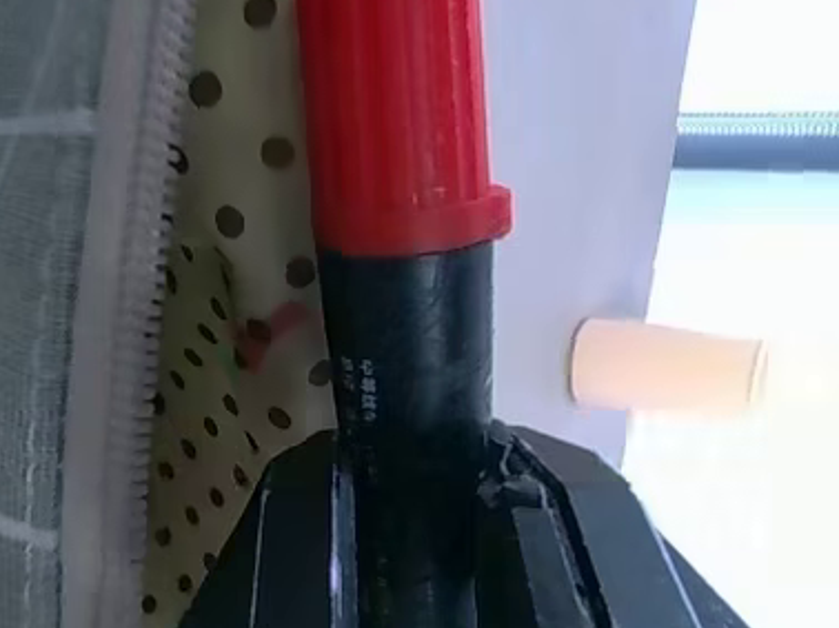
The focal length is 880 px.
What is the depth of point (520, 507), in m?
0.079
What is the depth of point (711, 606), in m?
0.064
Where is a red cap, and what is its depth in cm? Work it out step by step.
Location: (387, 178)
Edges: (303, 68), (482, 52)
Apparent size = sqrt((482 - 303)**2 + (68 - 52)**2) = 180 px
Real size ~ 1.7 cm
Distance = focal length * real size / apparent size = 880 * 1.7 / 180 = 8.3 cm
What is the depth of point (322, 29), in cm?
7.8
